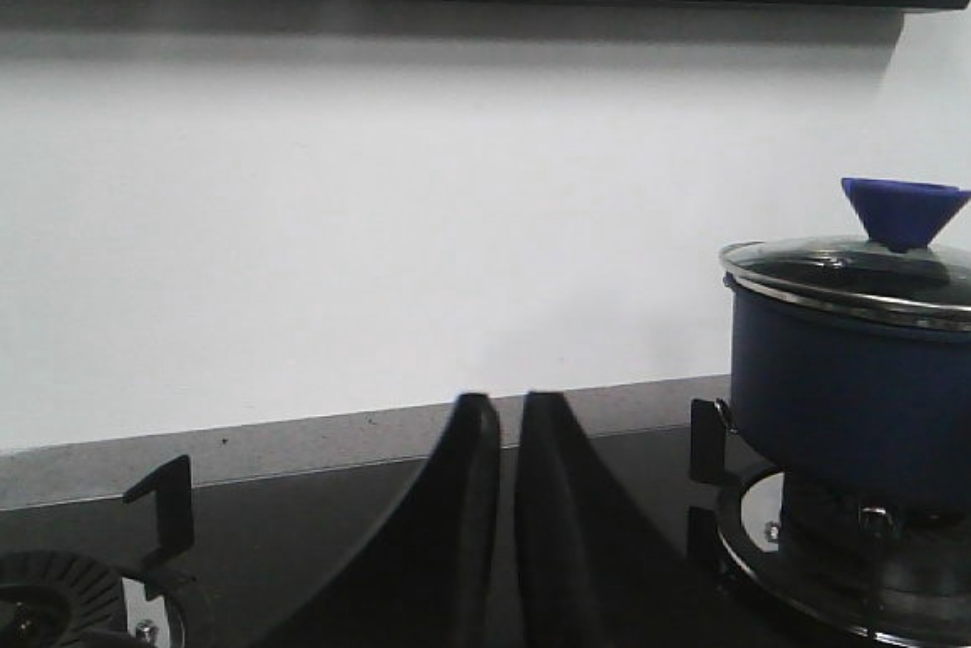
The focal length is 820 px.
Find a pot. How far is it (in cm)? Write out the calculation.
Position in the image: (887, 375)
Opposite edges: (883, 182), (883, 501)
Span in the image = 501 - 182 = 319 px
Physical span ≈ 14.2 cm
Depth = focal length * physical span / span in the image = 820 * 14.2 / 319 = 36.5 cm
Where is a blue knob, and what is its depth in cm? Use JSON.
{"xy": [903, 215], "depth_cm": 39.0}
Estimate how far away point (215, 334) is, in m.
0.59
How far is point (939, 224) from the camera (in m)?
0.40
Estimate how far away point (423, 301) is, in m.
0.62
